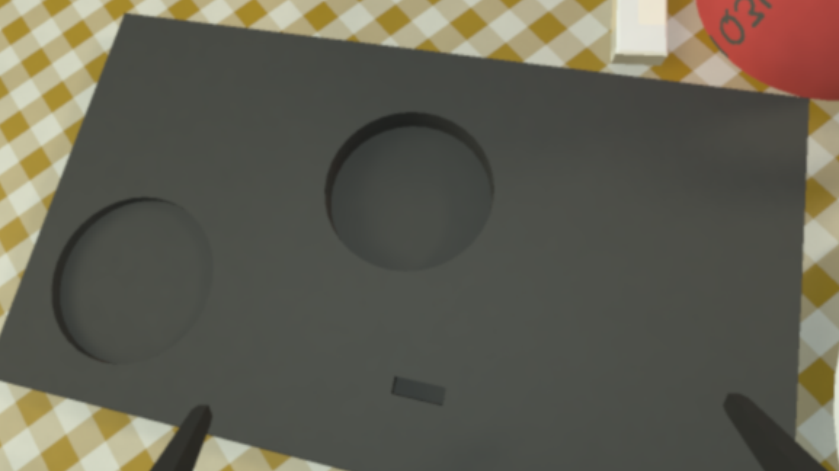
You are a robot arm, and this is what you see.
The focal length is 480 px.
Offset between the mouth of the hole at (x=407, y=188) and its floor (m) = 0.009
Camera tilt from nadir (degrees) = 17
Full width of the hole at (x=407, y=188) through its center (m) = 0.050
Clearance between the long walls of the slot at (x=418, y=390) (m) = 0.005
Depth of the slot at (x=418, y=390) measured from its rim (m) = 0.007
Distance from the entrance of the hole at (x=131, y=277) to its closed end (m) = 0.003
